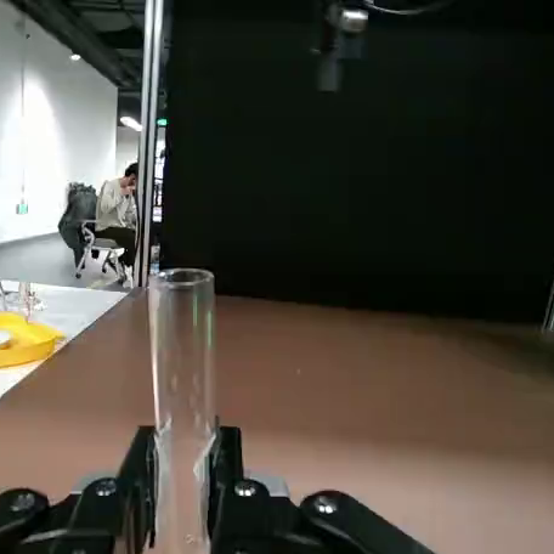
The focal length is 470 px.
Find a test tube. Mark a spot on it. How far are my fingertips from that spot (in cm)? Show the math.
Where the fingertips would meet: at (189, 451), depth ≈ 15.6 cm
Test tube: at (181, 294), depth ≈ 12.6 cm
Ahead = object depth - fingertip depth = 12.6 - 15.6 = -3.0 cm
Right of the fingertips ≈ -0.1 cm
Down from the fingertips ≈ -5.2 cm
Straight-line distance = sqrt(ahead^2 + right^2 + down^2) = sqrt((-3.0)^2 + (-0.1)^2 + (-5.2)^2) = 6.0 cm
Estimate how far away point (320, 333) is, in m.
1.072
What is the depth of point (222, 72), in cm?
124.1
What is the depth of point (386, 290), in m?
1.327
